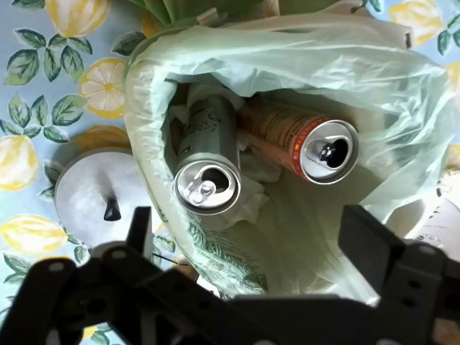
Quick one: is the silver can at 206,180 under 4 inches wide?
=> yes
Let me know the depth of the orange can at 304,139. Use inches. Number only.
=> 10.8
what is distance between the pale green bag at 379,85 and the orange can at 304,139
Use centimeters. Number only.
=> 6.6
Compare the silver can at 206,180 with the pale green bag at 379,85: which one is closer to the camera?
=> pale green bag
